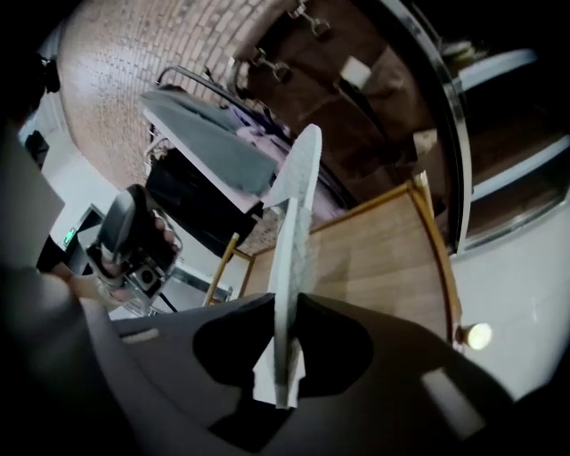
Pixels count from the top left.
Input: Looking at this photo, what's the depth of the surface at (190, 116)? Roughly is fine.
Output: 23 cm.
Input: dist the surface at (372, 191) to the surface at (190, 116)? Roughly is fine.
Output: 50 cm.
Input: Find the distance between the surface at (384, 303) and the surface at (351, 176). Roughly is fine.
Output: 29 cm.
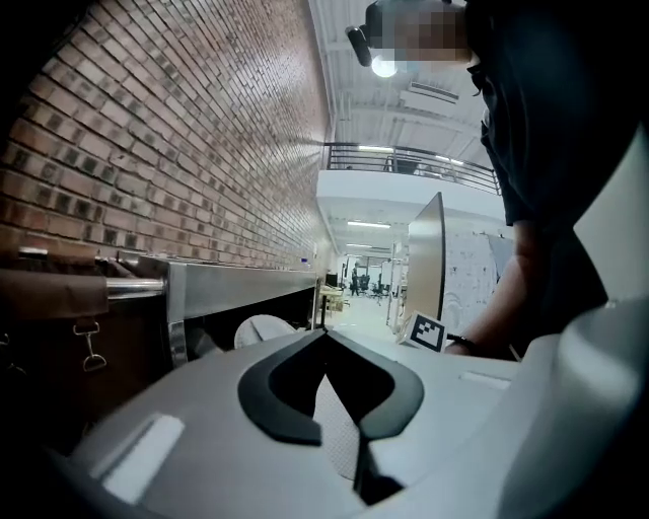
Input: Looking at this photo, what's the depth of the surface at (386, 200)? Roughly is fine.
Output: 262 cm.
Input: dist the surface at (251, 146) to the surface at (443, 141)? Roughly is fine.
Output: 576 cm.
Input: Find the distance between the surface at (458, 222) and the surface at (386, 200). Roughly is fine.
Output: 195 cm.
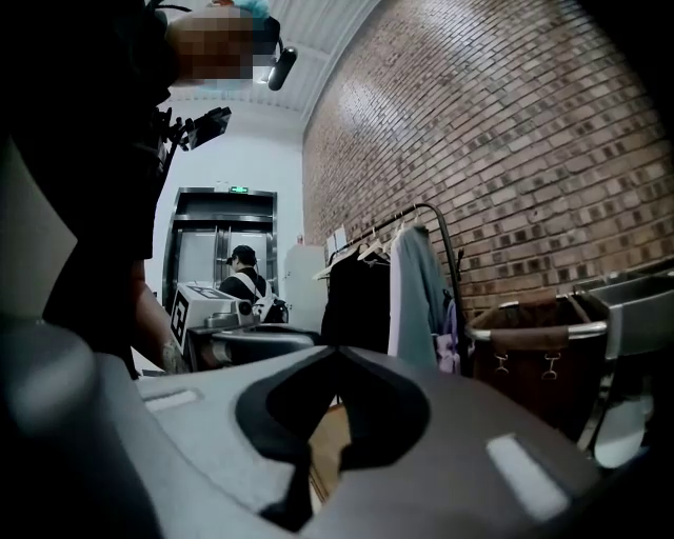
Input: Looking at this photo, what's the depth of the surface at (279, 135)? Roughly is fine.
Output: 297 cm.
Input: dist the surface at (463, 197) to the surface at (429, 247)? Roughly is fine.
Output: 33 cm.
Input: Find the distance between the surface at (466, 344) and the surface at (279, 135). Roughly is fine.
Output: 463 cm.
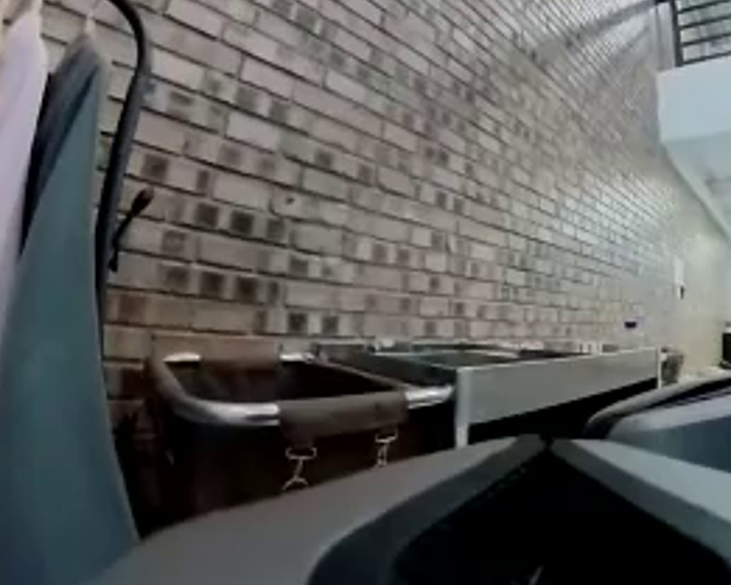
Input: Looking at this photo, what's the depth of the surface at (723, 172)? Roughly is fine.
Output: 263 cm.
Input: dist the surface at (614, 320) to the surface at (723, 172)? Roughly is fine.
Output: 228 cm.
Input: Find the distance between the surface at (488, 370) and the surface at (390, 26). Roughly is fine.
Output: 94 cm.
